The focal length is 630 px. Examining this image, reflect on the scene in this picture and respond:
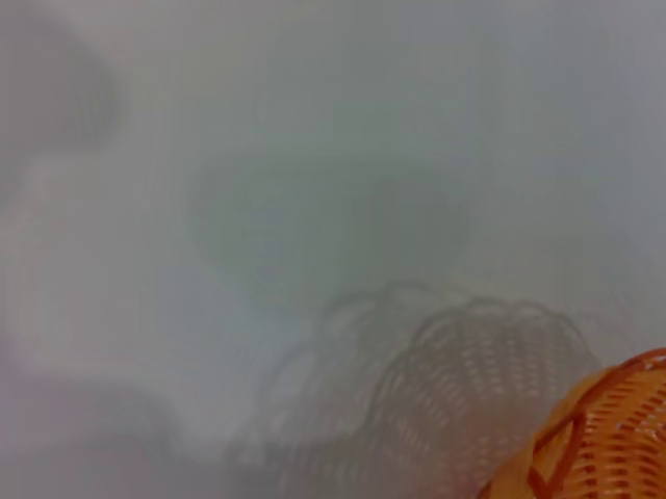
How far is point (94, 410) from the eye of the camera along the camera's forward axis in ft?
0.486

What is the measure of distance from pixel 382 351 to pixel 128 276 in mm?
92

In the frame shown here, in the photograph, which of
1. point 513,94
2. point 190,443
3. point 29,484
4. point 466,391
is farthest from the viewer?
point 513,94

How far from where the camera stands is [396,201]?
0.227 meters

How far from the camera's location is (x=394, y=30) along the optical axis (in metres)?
0.236

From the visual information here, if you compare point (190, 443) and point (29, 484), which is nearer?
point (29, 484)

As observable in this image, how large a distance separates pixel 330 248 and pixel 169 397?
70 mm

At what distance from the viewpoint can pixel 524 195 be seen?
284 millimetres

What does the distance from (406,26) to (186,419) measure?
0.164 metres

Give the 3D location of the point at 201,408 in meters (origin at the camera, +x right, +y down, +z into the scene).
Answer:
(-0.033, 0.041, 0.166)

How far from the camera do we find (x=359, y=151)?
21.7 centimetres

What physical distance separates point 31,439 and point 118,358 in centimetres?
2.5

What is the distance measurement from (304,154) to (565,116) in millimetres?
175

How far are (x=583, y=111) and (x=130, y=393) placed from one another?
27.3cm

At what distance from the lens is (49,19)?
15.1 centimetres

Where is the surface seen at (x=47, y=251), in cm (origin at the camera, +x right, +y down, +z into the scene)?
(-6.3, 0.0, 14.5)

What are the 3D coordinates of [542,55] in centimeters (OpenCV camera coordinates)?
(10.4, -9.5, 30.8)

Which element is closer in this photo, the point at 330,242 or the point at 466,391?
the point at 330,242

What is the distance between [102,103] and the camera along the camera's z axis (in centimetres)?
15.8

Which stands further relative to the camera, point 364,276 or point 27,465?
point 364,276

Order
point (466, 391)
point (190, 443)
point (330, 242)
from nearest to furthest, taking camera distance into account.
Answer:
1. point (190, 443)
2. point (330, 242)
3. point (466, 391)

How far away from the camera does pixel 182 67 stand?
17.4cm

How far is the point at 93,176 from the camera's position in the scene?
0.154 m
